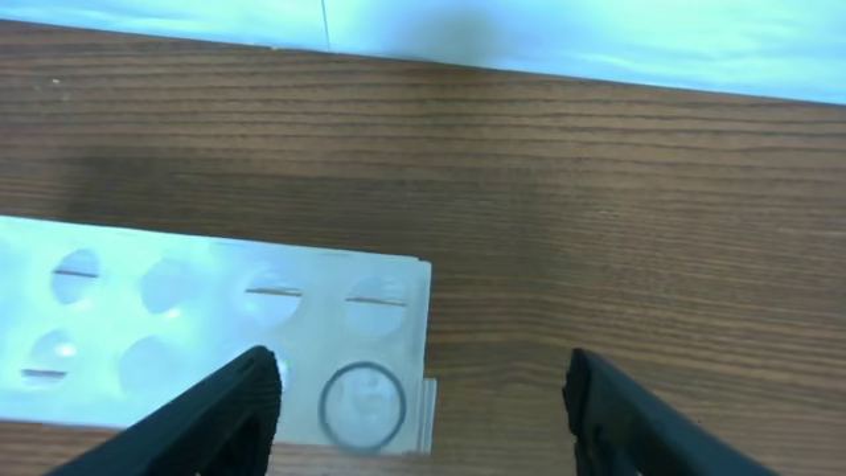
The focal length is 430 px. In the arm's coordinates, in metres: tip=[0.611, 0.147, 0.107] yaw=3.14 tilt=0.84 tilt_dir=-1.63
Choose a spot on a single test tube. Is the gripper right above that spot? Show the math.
Single test tube: at (362, 405)
Spot straight below the gripper: (415, 379)
Error right in the image ≈ -0.016 m
Error up in the image ≈ -0.007 m
Image right, in the arm's axes = (cos(yaw), sin(yaw)) = (cos(3.14), sin(3.14)) = (-1.000, 0.002)
Image up, in the arm's axes = (-sin(yaw), cos(yaw)) = (-0.002, -1.000)
Move = error right × image right + error up × image up = -0.016 × (-1.000, 0.002) + (-0.007) × (-0.002, -1.000) = (0.016, 0.007) m
Goal = tip + move = (0.611, 0.147) + (0.016, 0.007) = (0.627, 0.154) m
Length of the move = √(0.016² + 0.007²) = 0.017 m
Lined up (within 0.02 m)? 0.017 < 0.02, so yes
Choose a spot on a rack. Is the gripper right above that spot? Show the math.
Rack: at (198, 311)
Spot straight below the gripper: (415, 379)
Error right in the image ≈ -0.065 m
Error up in the image ≈ 0.018 m
Image right, in the arm's axes = (cos(yaw), sin(yaw)) = (cos(3.14), sin(3.14)) = (-1.000, 0.002)
Image up, in the arm's axes = (-sin(yaw), cos(yaw)) = (-0.002, -1.000)
Move = error right × image right + error up × image up = -0.065 × (-1.000, 0.002) + 0.018 × (-0.002, -1.000) = (0.065, -0.018) m
Goal = tip + move = (0.611, 0.147) + (0.065, -0.018) = (0.676, 0.129) m
Length of the move = √(0.065² + (-0.018)²) = 0.067 m
Lined up (within 0.02 m)? 0.067 ≥ 0.02, so no
